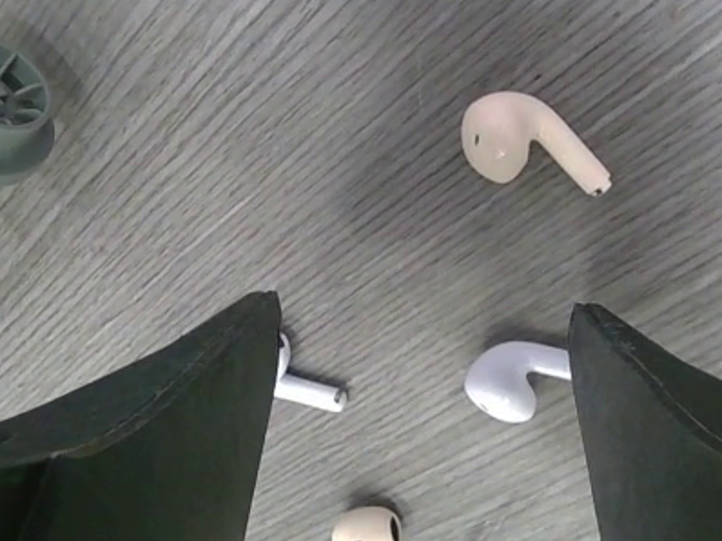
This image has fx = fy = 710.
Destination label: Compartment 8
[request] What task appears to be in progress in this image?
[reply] A gripper appears to be positioned to pick up or sort earbuds.
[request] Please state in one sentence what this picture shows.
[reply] The picture shows several white and cream wireless earbuds lying on a grey wood-grain surface, with two dark gripper fingers in the foreground.
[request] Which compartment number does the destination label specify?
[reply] Compartment 8
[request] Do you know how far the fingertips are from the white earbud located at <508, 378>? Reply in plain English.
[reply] Right now, the white earbud located at <508, 378> is 0.028m from the gripper tips.
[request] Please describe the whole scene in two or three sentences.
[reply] White and cream earbuds are spread out on a grey surface with a wood-grain pattern, and a small cream object is partly visible at the bottom edge. Two dark gripper fingers extend into view from the lower left and lower right, partly covering two of the white earbuds. A grey-green round object with spoke-like ribs is partly visible at the upper left.
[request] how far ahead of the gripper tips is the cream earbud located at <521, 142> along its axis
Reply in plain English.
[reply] Looking down the gripper's axis, the fingertips are behind the cream earbud located at <521, 142> by 0.020m.
